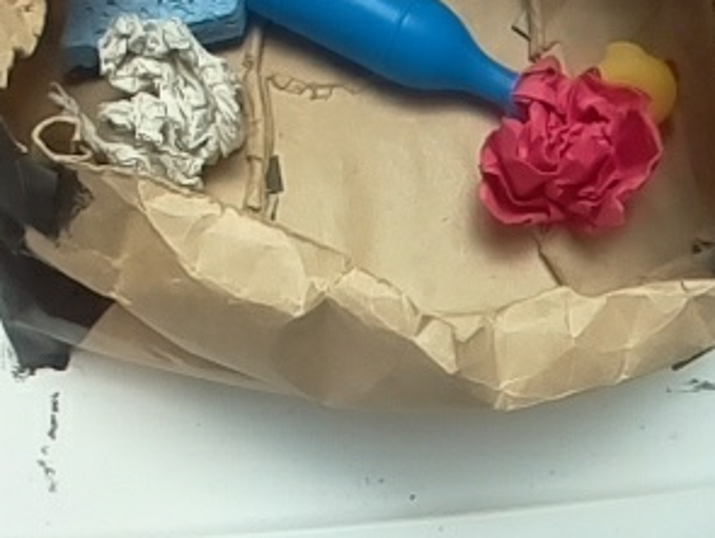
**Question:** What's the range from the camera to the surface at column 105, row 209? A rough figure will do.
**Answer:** 18 cm.

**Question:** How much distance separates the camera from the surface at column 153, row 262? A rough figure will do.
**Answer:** 18 cm.

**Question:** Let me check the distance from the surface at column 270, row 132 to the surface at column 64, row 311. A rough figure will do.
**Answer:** 12 cm.

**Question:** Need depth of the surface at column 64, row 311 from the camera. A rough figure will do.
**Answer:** 22 cm.

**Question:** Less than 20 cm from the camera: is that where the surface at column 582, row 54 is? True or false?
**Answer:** False.

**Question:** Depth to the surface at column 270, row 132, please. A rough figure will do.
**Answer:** 31 cm.

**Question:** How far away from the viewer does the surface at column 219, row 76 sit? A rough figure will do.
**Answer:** 28 cm.

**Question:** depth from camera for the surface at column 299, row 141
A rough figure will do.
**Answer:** 31 cm.

